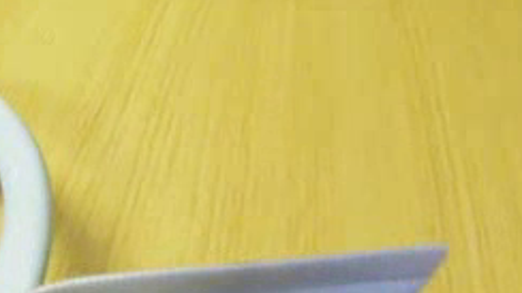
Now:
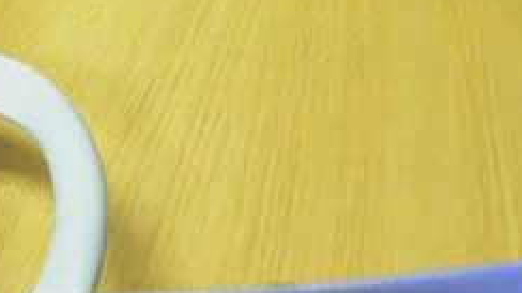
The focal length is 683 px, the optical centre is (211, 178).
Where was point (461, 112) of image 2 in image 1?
[410, 105]
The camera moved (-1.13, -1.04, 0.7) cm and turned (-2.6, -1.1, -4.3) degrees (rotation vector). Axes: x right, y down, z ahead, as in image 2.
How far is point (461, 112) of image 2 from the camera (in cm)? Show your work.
Same point in image 1: (410, 105)
Lens distortion: too large to triangulate
Estimated depth: about 27.9 cm
